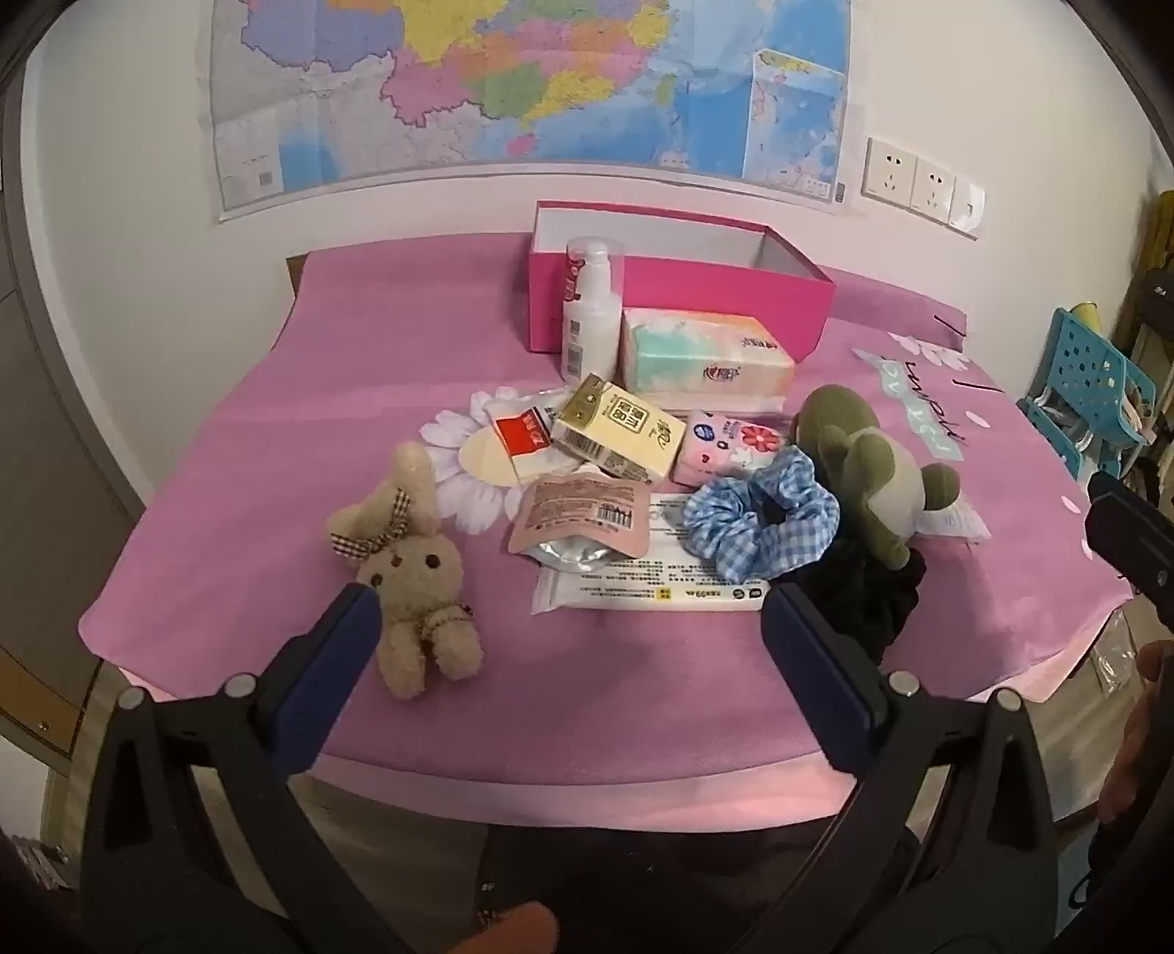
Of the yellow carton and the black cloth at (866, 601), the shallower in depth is the black cloth.
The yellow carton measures 2.9 inches across.
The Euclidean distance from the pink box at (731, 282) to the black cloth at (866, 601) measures 10.7 inches.
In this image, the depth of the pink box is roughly 13.4 inches.
